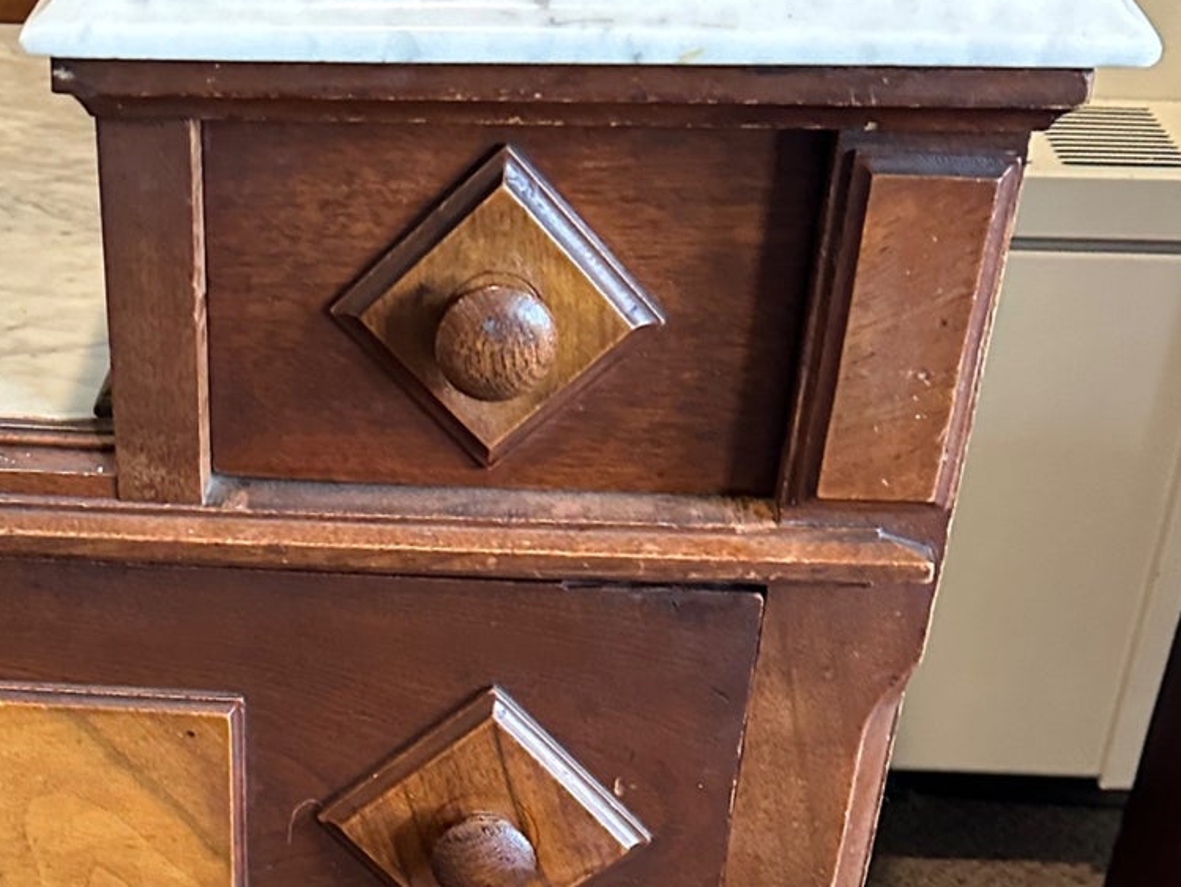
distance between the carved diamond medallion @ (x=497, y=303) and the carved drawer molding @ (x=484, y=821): 0.2 m
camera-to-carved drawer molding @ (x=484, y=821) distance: 1.3 m
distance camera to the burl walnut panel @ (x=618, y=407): 1.2 m
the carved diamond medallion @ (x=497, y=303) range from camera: 1.2 m
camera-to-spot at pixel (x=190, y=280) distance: 1.2 m
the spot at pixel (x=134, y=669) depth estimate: 1.3 m
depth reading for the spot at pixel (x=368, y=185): 1.2 m
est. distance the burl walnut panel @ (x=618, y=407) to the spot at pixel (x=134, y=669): 0.2 m
